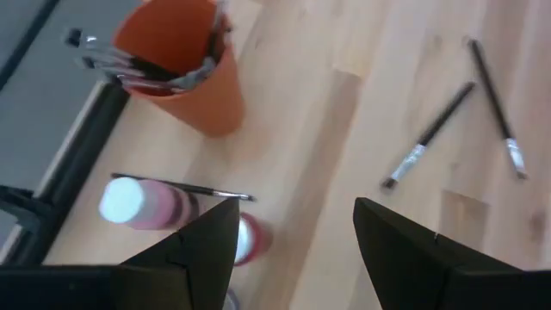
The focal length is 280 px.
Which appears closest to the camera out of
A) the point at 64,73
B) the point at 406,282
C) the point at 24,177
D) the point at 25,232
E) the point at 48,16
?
the point at 406,282

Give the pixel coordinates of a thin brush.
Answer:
(194, 189)

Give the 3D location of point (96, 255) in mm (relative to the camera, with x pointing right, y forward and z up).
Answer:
(-166, 255, -90)

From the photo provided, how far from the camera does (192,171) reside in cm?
26.8

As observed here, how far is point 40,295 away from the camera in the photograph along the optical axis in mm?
35

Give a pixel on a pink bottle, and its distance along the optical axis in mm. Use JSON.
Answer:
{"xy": [141, 204], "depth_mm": 160}

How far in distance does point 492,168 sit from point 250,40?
263 millimetres

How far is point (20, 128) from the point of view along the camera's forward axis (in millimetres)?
1317

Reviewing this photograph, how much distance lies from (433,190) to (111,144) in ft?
1.022

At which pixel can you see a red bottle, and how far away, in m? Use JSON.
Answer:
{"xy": [250, 239], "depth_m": 0.159}

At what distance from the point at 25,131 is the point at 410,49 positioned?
1682 mm

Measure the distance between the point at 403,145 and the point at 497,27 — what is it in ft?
0.531

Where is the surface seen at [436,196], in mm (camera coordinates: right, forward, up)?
(139, 241, -34)

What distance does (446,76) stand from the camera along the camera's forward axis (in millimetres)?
270

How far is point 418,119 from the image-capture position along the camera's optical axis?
26.1 centimetres

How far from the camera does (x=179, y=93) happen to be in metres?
0.172

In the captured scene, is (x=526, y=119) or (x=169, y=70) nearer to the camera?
(x=169, y=70)

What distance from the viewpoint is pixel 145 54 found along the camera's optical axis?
8.07 inches

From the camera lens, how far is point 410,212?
0.240 metres

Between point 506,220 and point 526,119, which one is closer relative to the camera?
point 506,220

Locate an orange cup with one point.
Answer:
(186, 73)
